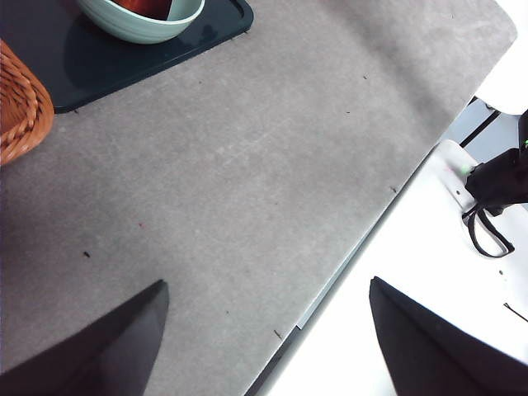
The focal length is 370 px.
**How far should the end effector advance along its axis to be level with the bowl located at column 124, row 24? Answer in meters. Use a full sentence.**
Along the tool axis, the bowl located at column 124, row 24 sits beyond the tool tip by 0.231 meters.

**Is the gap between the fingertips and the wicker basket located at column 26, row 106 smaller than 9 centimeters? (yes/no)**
no

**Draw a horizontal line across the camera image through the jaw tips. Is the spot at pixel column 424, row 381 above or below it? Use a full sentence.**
In the camera image, the spot at pixel column 424, row 381 is below the jaw tips.

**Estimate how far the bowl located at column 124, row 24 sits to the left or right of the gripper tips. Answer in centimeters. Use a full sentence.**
Compared with the fingertips, the bowl located at column 124, row 24 sits off to the side by 12.0 centimeters left.

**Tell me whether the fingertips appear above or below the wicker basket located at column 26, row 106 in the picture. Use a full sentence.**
In the picture, the fingertips are below the wicker basket located at column 26, row 106.

